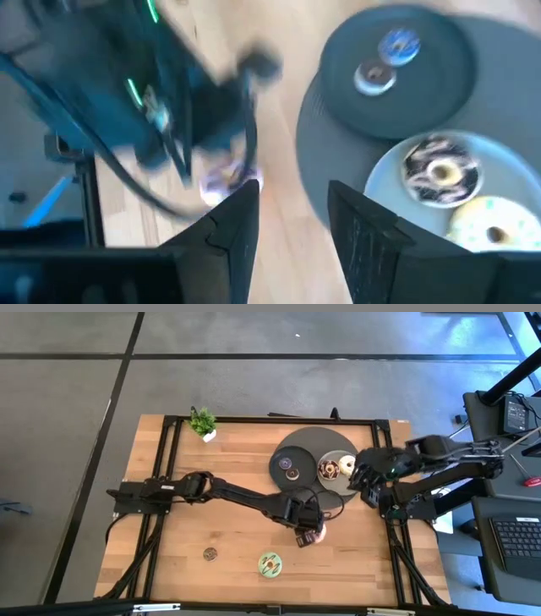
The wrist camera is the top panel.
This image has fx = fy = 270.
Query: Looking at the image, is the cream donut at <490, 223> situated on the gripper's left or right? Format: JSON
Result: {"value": "right"}
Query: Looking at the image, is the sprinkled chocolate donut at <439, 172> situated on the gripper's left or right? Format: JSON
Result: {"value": "right"}
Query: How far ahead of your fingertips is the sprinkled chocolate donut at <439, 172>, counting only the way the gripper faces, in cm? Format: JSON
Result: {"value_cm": 19.7}
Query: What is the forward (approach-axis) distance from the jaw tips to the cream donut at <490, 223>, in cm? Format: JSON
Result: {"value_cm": 15.1}
